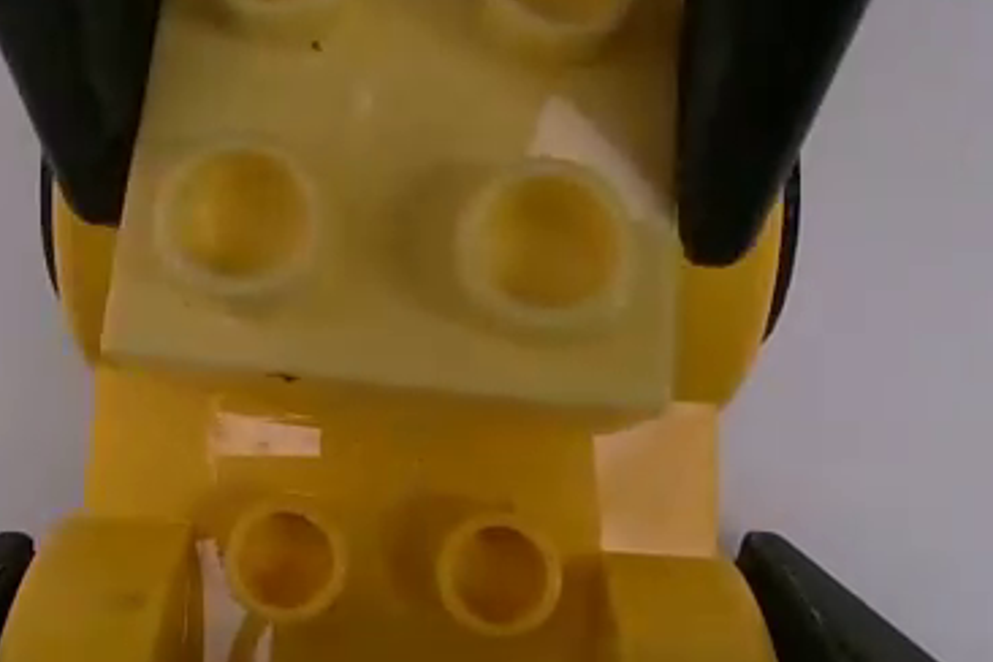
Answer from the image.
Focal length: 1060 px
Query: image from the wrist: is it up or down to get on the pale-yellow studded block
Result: up
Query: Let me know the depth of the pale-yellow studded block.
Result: around 2.6 in
